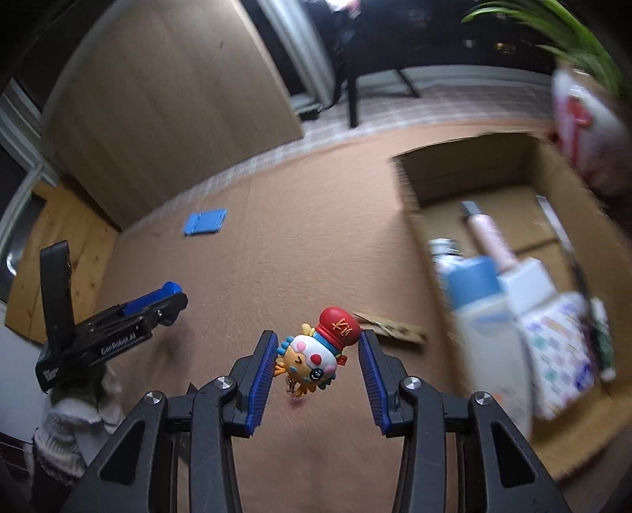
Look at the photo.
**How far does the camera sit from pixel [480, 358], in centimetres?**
It's about 12.0 cm away.

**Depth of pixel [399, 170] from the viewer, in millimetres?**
Roughly 172 mm from the viewpoint.

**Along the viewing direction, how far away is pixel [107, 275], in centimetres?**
Approximately 45.8 cm.

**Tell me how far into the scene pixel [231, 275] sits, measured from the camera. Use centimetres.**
It's 27.7 cm away.

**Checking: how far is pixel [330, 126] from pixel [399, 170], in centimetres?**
I'd say 24.3 cm.

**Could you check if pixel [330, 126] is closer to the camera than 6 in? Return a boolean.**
false

